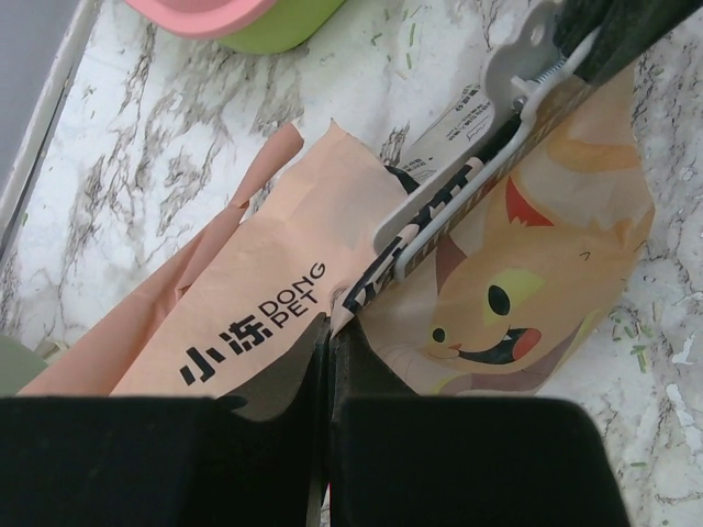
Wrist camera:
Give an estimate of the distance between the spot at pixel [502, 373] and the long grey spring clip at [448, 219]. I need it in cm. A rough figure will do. 8 centimetres.
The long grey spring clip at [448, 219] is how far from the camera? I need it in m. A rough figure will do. 0.13 metres.
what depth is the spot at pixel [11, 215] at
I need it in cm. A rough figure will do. 42 centimetres.
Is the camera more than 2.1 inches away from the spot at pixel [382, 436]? No.
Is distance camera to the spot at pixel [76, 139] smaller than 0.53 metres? Yes.
